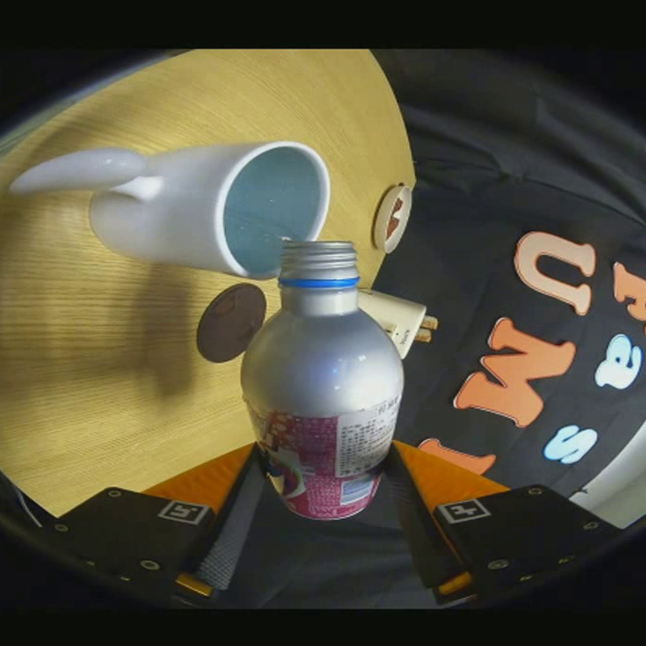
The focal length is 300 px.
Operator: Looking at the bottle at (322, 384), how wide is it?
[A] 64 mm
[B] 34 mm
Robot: A
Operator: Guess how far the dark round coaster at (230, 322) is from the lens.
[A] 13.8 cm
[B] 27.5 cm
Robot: B
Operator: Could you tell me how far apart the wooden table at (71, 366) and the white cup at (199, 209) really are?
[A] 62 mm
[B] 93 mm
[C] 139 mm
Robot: C
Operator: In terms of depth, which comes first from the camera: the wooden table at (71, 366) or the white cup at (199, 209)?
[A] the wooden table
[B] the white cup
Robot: B
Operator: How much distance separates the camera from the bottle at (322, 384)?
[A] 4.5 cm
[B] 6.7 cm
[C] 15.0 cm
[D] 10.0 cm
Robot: D
